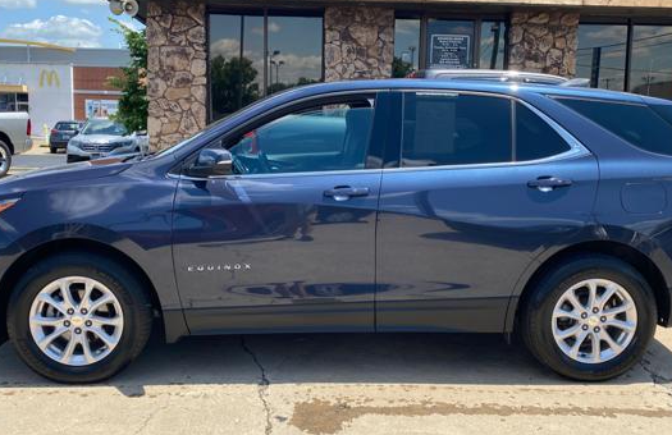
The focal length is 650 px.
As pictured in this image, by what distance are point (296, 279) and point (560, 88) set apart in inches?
80.8

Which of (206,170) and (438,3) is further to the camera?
(438,3)

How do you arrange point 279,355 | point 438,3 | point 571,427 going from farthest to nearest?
point 438,3, point 279,355, point 571,427

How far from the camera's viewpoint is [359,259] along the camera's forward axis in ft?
12.3

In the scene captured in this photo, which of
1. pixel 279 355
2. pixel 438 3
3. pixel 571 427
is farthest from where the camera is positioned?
pixel 438 3

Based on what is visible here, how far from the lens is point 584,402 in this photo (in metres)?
3.78

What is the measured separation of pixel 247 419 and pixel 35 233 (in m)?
1.58

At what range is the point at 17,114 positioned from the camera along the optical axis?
551 inches

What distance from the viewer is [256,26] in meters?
9.89

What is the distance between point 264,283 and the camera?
12.3ft

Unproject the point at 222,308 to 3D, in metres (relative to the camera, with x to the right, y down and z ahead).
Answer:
(-0.67, 0.53, 3.79)

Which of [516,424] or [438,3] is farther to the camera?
[438,3]

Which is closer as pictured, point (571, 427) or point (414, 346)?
point (571, 427)

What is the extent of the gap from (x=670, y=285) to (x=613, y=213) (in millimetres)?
597

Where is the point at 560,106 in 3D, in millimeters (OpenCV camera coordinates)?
(1381, -683, 3991)

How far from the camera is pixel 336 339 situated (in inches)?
185

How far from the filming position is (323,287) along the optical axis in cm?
379

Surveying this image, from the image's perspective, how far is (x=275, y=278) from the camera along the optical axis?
3751 millimetres

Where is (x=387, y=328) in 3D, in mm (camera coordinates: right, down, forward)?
(307, 665, 3901)

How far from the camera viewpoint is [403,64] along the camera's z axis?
10.0 meters

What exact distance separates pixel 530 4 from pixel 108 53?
51.7 m

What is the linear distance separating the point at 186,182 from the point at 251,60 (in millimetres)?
6670

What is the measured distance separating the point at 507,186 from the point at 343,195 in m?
0.96
